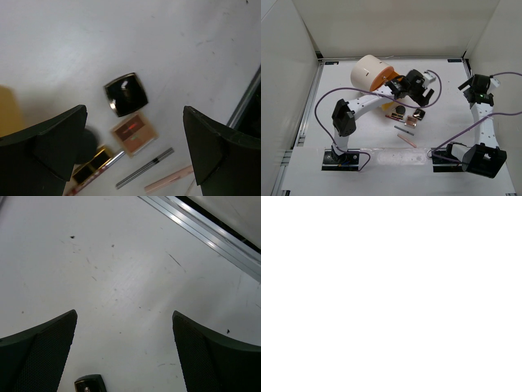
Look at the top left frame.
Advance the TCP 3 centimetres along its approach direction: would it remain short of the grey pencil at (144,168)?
no

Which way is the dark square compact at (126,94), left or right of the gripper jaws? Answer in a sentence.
Relative to my fingers, the dark square compact at (126,94) is on my left.

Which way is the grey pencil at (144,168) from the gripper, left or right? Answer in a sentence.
To reach the grey pencil at (144,168), the hand has to go right.

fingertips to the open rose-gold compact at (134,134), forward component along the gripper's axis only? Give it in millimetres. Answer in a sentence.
The axial distance from the jaws to the open rose-gold compact at (134,134) is 62 millimetres.

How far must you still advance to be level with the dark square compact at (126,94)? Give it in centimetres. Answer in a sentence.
The approach depth from the fingertips to the dark square compact at (126,94) is about 11.0 centimetres.

